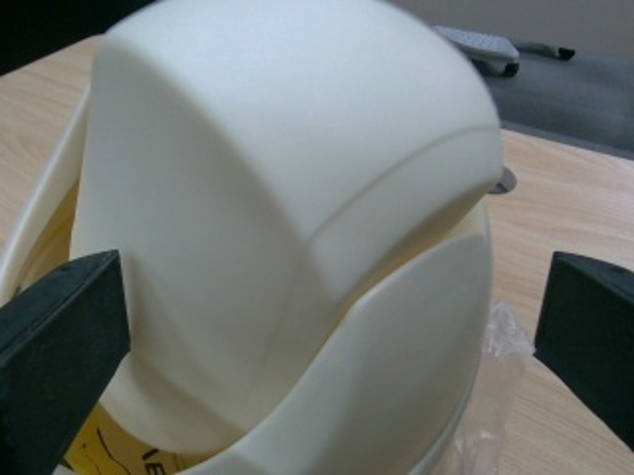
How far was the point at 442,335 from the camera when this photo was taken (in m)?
0.077

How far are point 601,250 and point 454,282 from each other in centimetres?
29.8

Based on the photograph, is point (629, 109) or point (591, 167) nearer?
point (591, 167)

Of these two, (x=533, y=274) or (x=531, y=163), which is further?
(x=531, y=163)

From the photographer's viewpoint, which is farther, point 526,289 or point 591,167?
point 591,167

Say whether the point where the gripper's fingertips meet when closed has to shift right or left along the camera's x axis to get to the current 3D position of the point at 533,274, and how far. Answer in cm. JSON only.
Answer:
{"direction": "right", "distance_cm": 14.4}

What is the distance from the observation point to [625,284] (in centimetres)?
7.7

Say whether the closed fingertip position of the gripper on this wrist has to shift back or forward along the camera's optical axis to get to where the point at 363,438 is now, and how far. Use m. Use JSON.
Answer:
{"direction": "back", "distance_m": 0.041}

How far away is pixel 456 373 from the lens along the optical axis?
87mm

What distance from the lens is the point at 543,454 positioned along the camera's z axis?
21.8 centimetres

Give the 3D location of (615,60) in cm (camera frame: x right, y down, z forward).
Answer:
(121.8, -72.7, 182.3)

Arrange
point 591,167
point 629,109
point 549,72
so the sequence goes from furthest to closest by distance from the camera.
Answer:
point 549,72, point 629,109, point 591,167

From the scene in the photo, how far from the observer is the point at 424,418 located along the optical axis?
8.4 cm

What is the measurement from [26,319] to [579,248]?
13.57 inches

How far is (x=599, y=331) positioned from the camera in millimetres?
79

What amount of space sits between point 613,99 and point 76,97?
5.873 ft

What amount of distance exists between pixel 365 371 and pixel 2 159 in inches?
17.10

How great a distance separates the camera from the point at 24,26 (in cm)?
116.9

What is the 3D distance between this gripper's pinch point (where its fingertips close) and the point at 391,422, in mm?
47

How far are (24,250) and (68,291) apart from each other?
0.192 ft

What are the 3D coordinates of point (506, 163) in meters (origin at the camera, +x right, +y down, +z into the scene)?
(0.166, -0.065, 0.388)

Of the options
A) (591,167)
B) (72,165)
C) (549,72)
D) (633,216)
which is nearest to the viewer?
(72,165)

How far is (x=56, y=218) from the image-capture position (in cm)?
12.2

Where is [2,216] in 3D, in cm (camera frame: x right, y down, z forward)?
(-24.7, -1.6, 32.3)

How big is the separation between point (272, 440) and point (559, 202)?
35.0cm

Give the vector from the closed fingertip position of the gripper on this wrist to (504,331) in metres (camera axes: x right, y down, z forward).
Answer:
(0.053, 0.022, 0.018)

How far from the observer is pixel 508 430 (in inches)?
8.89
